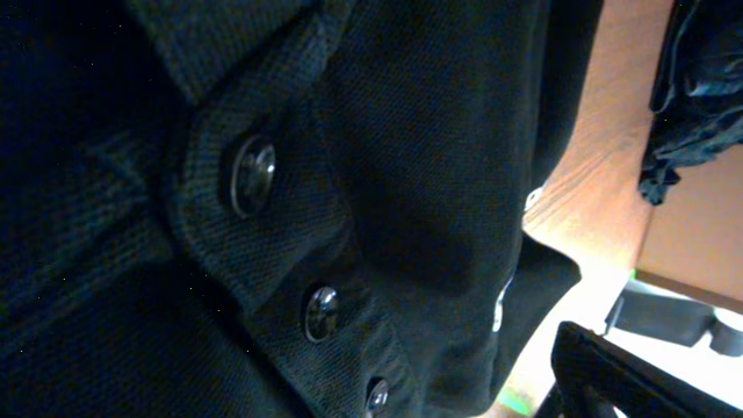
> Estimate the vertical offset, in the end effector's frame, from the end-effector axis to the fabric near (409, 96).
It's 5.9 cm up.
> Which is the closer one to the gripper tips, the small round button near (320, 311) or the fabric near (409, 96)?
Closest is the small round button.
